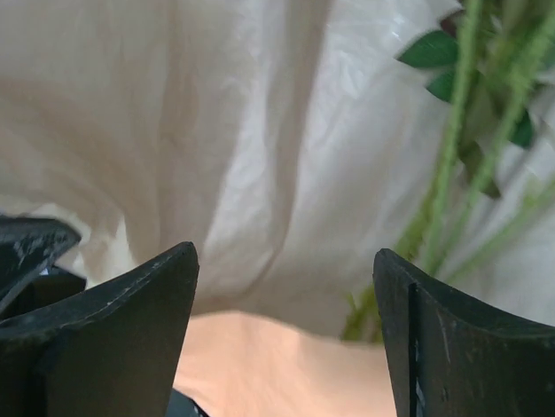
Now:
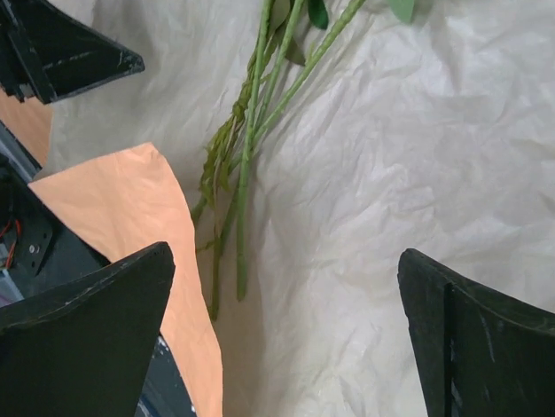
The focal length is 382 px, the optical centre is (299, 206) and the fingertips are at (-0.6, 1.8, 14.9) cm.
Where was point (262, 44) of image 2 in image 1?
[447, 171]
